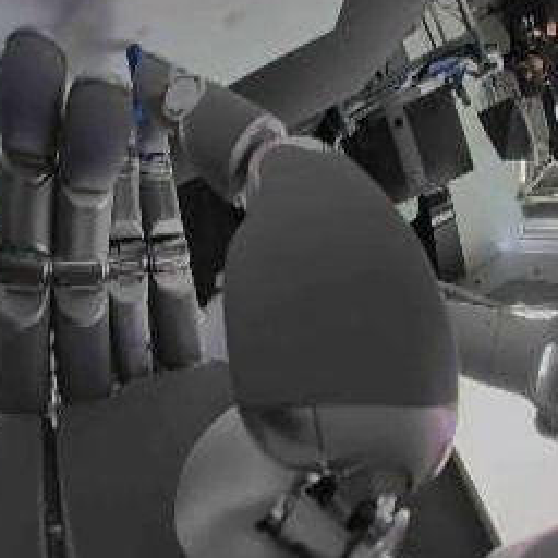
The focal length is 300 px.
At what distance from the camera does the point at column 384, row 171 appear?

Its depth is about 1156 mm.

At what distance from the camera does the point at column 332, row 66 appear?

Its depth is about 326 mm.

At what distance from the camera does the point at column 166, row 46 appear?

Its depth is about 120 mm.

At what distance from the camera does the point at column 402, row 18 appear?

Its depth is about 267 mm.

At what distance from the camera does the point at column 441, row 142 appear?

Its depth is about 1047 mm.

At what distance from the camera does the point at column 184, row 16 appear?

Its depth is about 105 mm.

